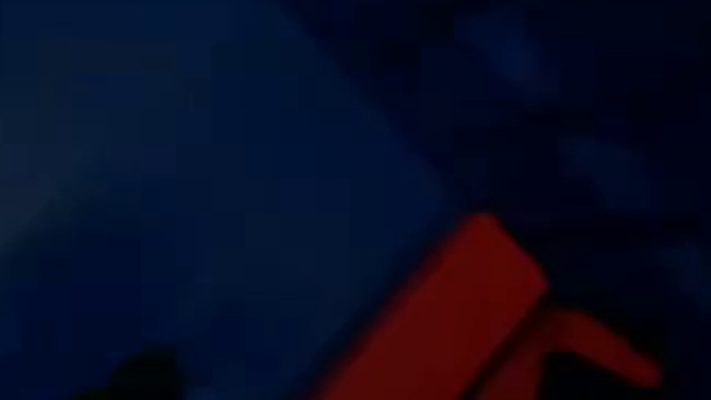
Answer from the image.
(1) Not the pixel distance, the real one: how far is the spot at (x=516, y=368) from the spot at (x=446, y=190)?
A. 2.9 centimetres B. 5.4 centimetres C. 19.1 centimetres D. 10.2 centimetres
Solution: B
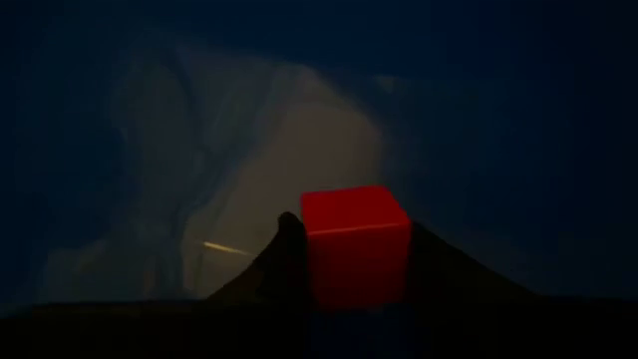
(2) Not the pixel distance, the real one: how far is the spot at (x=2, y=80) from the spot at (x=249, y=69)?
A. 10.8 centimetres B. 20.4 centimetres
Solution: A
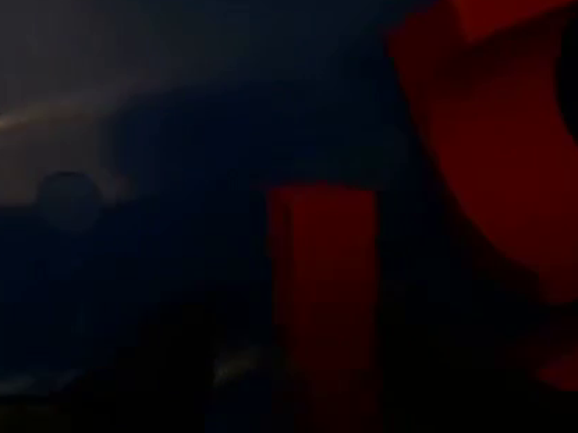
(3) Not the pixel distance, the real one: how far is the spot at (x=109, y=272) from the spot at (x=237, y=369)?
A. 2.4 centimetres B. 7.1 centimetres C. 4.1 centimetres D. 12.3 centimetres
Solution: C
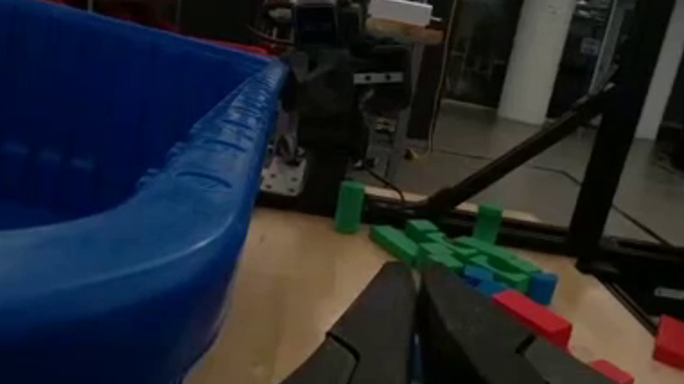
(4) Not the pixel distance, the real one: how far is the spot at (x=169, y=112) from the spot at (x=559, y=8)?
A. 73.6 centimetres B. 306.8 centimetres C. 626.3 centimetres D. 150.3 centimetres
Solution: C
